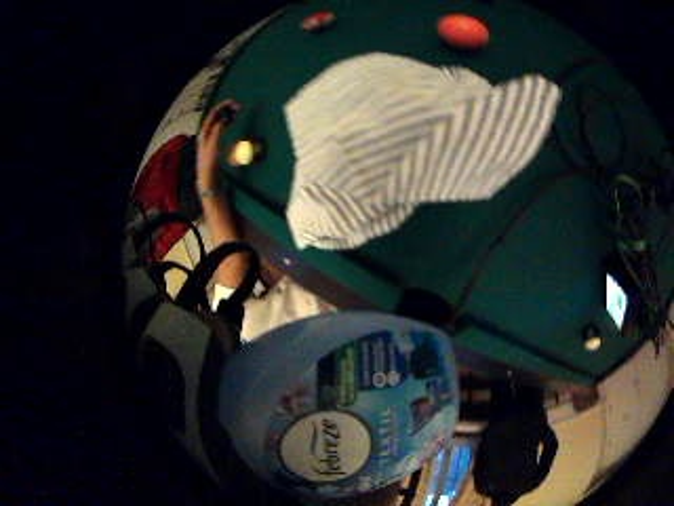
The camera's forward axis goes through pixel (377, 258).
What's the length of the vector from point x=283, y=211 to point x=380, y=268 in cm? No need to be exact.
~21 cm
Does point x=380, y=268 sit beyond the 20 cm mark from the camera?
Yes
distance from camera to point x=283, y=211 in cm? No need to be exact.
~27 cm
